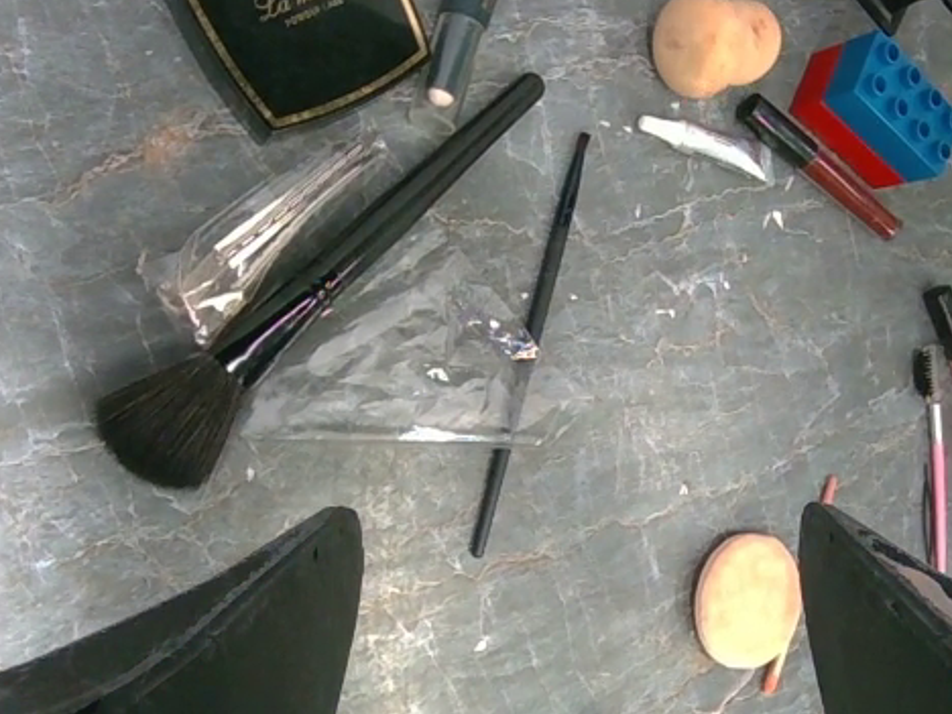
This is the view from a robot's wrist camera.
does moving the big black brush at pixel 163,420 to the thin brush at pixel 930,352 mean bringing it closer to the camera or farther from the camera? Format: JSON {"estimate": "farther"}
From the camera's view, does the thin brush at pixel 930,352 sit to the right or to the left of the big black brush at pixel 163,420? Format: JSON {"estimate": "right"}
